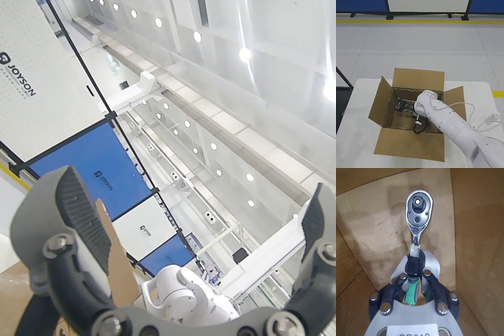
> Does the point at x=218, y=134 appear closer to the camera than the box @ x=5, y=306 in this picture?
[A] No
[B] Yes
[A] No
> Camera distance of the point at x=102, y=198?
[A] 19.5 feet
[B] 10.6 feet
[B] 10.6 feet
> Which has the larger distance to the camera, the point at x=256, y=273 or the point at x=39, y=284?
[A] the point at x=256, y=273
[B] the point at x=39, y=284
[A] the point at x=256, y=273
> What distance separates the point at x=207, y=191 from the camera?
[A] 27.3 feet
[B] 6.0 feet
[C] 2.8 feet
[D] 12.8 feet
[A] 27.3 feet
